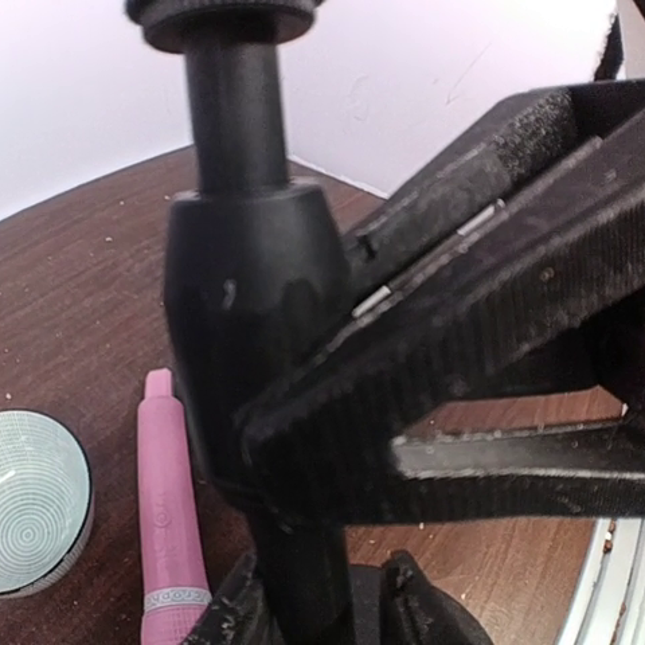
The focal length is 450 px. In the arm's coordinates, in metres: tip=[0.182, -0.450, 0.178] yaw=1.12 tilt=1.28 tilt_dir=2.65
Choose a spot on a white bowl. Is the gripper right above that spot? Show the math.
White bowl: pixel (4, 500)
Spot straight below the gripper: (326, 570)
Error right in the image ≈ -0.176 m
Error up in the image ≈ 0.059 m
Image right, in the arm's axes = (cos(yaw), sin(yaw)) = (cos(1.12), sin(1.12)) = (0.436, 0.900)
Image up, in the arm's axes = (-sin(yaw), cos(yaw)) = (-0.900, 0.436)
Move = error right * image right + error up * image up = -0.176 * (0.436, 0.900) + 0.059 * (-0.900, 0.436) = (-0.130, -0.133) m
New position = tip + move = (0.182, -0.450) + (-0.130, -0.133) = (0.052, -0.583) m
Distance to move = sqrt((-0.130)^2 + (-0.133)^2) = 0.186 m
Lined up (within 0.02 m)? 0.186 >= 0.02, so no
